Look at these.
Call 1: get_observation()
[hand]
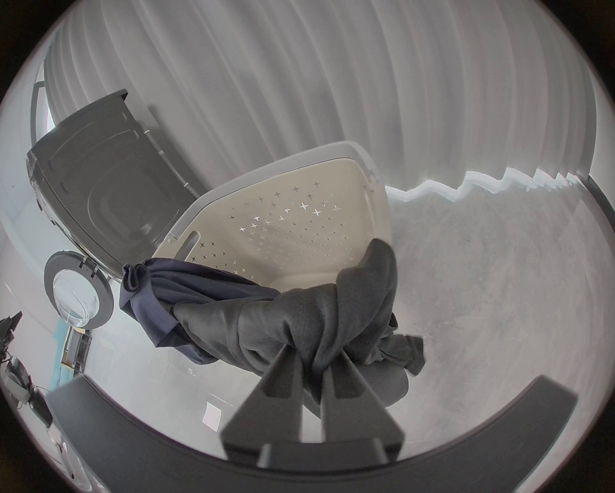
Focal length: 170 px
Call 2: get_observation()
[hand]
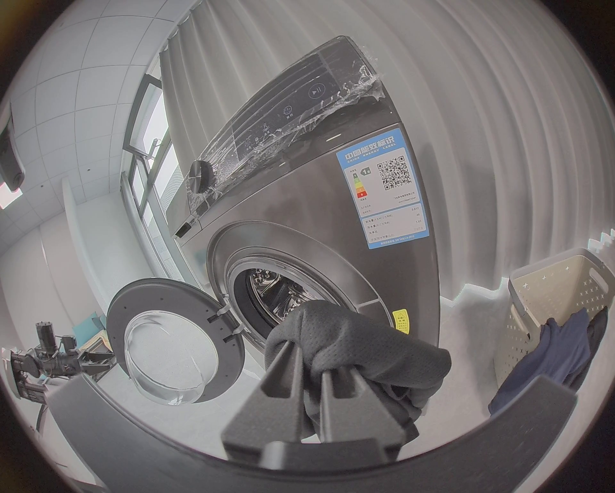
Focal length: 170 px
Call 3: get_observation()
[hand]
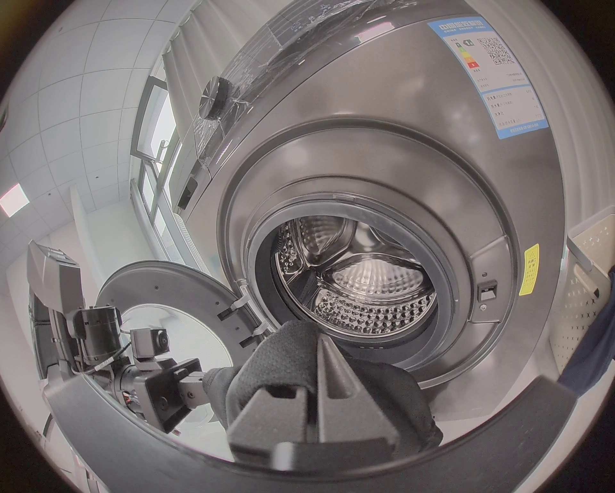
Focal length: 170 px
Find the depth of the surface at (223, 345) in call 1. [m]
0.127 meters
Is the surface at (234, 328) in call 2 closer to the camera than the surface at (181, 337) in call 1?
no
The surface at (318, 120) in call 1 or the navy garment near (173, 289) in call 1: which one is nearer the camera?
the navy garment near (173, 289) in call 1
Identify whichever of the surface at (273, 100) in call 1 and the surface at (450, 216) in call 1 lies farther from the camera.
the surface at (450, 216) in call 1
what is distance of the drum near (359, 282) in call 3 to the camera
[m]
0.530 meters
